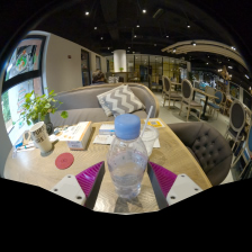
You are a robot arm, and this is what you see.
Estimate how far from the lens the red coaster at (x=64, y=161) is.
31 centimetres
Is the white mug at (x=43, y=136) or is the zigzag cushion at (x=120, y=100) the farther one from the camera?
the zigzag cushion
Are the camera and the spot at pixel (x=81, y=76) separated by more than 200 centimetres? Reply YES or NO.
YES
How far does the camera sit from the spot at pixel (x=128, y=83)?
139 centimetres
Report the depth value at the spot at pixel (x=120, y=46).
392 centimetres
